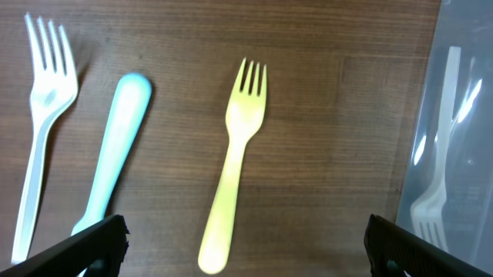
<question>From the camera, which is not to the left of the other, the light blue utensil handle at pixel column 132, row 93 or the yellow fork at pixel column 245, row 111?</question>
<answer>the yellow fork</answer>
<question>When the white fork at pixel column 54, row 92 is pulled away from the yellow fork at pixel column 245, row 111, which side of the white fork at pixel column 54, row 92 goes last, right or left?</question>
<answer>right</answer>
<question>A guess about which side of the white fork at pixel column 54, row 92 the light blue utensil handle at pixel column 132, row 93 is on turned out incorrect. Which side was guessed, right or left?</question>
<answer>left</answer>
